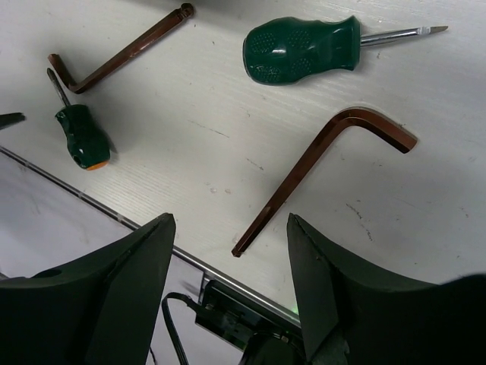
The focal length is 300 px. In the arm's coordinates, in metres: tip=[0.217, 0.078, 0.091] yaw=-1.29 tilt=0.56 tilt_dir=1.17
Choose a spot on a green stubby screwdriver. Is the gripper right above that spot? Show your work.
Green stubby screwdriver: at (287, 49)
Where the gripper would land: (286, 156)
Gap right in the image ≈ 0.006 m
Gap up in the image ≈ 0.073 m
Image right, in the arm's axes = (cos(yaw), sin(yaw)) = (cos(-1.29), sin(-1.29)) = (0.277, -0.961)
Image up, in the arm's axes = (-sin(yaw), cos(yaw)) = (0.961, 0.277)
Move = gap right × image right + gap up × image up = 0.006 × (0.277, -0.961) + 0.073 × (0.961, 0.277) = (0.072, 0.014) m
Goal = tip + move = (0.217, 0.078) + (0.072, 0.014) = (0.289, 0.092) m
Length of the move = √(0.072² + 0.014²) = 0.073 m
Lined up (within 0.02 m)? 0.073 ≥ 0.02, so no
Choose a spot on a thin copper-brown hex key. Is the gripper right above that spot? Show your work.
Thin copper-brown hex key: at (365, 118)
Where the gripper would land: (286, 156)
Gap right in the image ≈ 0.047 m
Gap up in the image ≈ 0.037 m
Image right, in the arm's axes = (cos(yaw), sin(yaw)) = (cos(-1.29), sin(-1.29)) = (0.277, -0.961)
Image up, in the arm's axes = (-sin(yaw), cos(yaw)) = (0.961, 0.277)
Move = gap right × image right + gap up × image up = 0.047 × (0.277, -0.961) + 0.037 × (0.961, 0.277) = (0.049, -0.035) m
Goal = tip + move = (0.217, 0.078) + (0.049, -0.035) = (0.266, 0.043) m
Length of the move = √(0.049² + (-0.035)²) = 0.060 m
Lined up (within 0.02 m)? 0.060 ≥ 0.02, so no
